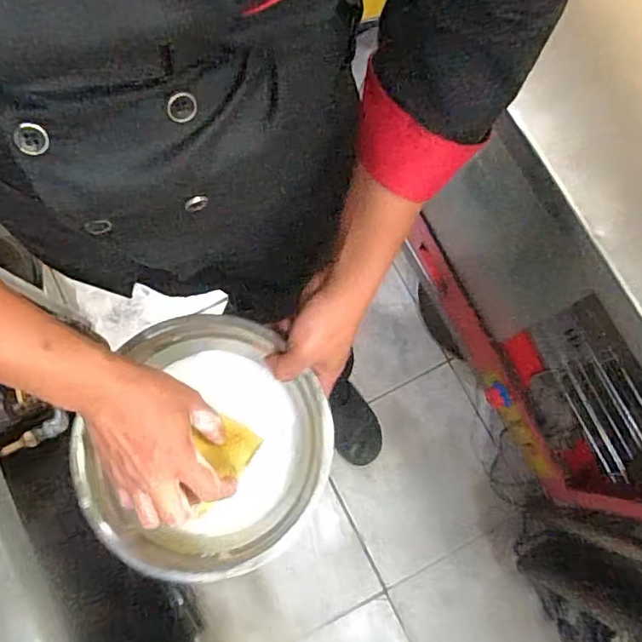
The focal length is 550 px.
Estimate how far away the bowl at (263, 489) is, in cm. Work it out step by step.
Endpoints: (201, 313), (201, 583)
Physical size ≈ 26.8 cm
Size in the image = 583 − 313 = 270 px
Depth = focal length × physical size ÷ size in the image = 550 × 26.8 ÷ 270 = 54.6 cm
